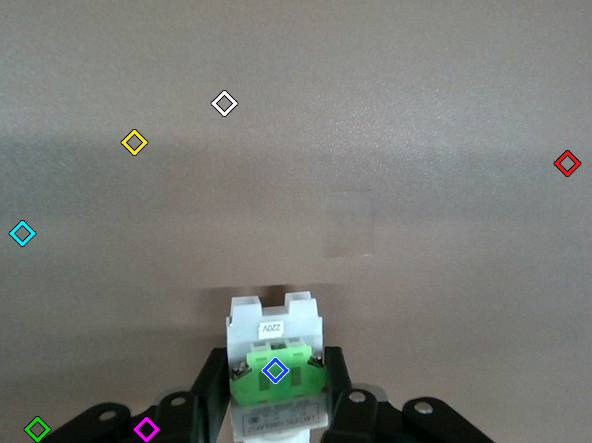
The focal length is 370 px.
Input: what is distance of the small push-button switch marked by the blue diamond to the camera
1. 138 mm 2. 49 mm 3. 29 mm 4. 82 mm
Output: 1
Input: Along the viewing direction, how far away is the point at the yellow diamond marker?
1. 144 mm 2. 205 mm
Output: 1
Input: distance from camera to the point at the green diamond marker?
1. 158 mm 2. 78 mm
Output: 1
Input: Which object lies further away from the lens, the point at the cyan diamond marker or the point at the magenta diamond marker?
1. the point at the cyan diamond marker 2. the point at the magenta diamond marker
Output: 1
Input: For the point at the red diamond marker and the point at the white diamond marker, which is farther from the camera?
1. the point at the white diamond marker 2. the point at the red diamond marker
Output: 2
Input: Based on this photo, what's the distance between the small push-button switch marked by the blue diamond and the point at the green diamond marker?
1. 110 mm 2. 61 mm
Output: 1
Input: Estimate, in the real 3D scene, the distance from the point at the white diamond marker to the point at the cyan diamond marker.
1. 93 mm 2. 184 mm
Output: 1
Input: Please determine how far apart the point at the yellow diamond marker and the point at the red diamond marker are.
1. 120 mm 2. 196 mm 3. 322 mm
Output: 2
